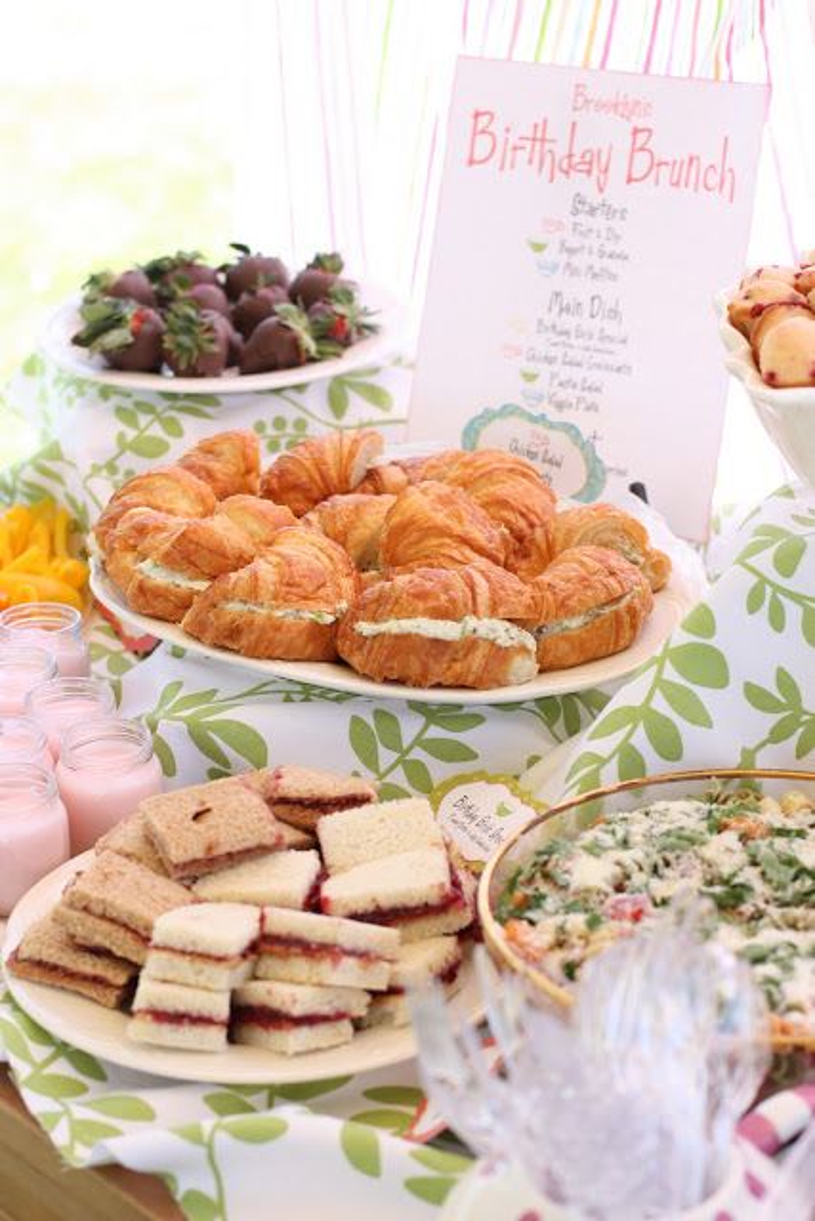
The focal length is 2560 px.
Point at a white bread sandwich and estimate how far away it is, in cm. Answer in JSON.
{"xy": [401, 893], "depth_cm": 132.3}
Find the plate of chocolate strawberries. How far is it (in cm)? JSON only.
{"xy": [222, 323], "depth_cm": 191.9}
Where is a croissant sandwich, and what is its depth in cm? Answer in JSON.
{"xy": [441, 630], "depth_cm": 151.0}
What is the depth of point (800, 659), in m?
1.436
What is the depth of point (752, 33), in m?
1.763
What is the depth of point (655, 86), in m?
1.752
